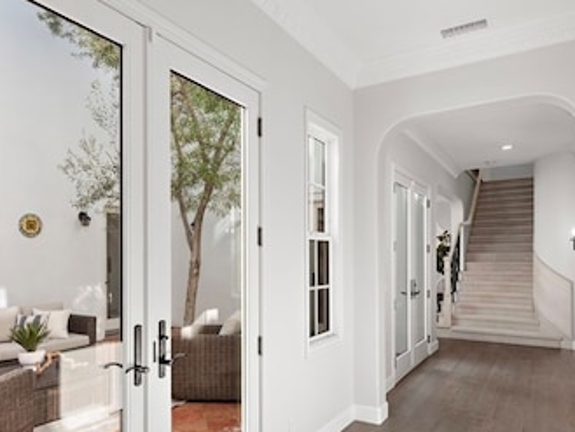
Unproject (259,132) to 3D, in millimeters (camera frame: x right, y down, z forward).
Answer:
(-177, -486, 2982)

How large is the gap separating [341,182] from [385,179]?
27.0 inches

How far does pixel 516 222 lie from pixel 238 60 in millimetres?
9671

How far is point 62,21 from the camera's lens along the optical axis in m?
1.83

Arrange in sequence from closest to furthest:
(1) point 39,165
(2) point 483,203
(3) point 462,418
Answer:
(1) point 39,165 → (3) point 462,418 → (2) point 483,203

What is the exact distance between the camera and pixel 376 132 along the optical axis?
14.5 feet

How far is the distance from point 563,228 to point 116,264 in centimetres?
887

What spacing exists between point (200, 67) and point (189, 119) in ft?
0.88

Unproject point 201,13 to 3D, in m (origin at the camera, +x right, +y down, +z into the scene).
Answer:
(-0.44, -1.01, 2.57)

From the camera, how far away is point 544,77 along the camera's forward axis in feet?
12.6

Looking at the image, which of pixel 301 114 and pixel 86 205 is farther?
pixel 301 114

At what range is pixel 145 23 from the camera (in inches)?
85.3

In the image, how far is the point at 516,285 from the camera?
967 cm

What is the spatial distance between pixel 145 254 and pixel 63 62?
803 mm

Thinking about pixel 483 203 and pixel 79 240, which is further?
pixel 483 203

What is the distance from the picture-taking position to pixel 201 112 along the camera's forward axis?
258 centimetres

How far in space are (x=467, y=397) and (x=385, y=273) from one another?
1.65m

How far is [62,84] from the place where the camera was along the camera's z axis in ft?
5.95

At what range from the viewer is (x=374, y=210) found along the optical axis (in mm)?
4325

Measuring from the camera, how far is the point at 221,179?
272 centimetres

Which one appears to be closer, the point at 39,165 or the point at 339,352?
the point at 39,165

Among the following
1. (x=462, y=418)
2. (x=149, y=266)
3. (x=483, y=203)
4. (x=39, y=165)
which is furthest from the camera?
(x=483, y=203)

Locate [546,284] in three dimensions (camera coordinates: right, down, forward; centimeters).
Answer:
(451, 124, 912)
